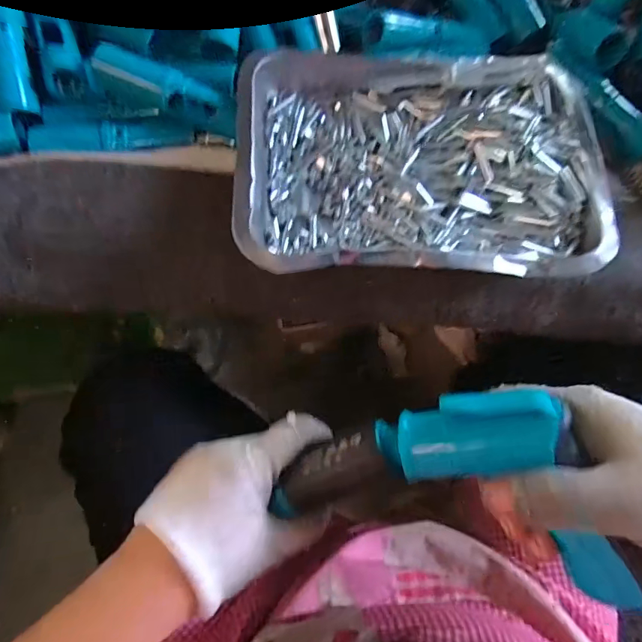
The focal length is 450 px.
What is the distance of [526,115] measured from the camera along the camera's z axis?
33.7 centimetres

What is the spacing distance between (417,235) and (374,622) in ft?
0.86

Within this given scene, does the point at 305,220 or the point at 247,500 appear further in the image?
the point at 305,220

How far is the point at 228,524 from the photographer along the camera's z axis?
222mm

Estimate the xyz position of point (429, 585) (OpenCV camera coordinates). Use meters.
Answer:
(0.087, 0.212, 0.360)

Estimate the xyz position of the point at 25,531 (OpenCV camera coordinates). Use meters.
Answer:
(-0.522, 0.371, 0.791)

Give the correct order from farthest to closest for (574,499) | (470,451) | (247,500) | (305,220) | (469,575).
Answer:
1. (469,575)
2. (305,220)
3. (247,500)
4. (470,451)
5. (574,499)

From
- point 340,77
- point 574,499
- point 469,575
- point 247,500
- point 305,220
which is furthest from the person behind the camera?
point 469,575

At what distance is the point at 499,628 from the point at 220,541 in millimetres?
235

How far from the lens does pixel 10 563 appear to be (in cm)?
75.8

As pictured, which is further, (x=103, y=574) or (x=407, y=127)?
(x=407, y=127)

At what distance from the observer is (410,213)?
1.038ft

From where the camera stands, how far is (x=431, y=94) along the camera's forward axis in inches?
13.28

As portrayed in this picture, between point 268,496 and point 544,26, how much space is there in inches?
17.56

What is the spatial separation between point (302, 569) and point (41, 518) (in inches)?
26.36

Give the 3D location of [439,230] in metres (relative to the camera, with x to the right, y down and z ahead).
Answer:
(0.083, -0.063, 0.313)

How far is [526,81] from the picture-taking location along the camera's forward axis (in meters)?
0.34

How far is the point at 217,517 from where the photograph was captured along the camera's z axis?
221mm

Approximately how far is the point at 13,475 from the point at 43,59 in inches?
28.55

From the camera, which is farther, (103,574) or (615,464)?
(103,574)

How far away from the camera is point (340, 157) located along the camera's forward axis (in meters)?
0.33

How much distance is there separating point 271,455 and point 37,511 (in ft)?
2.67

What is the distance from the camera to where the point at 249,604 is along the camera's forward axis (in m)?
0.37
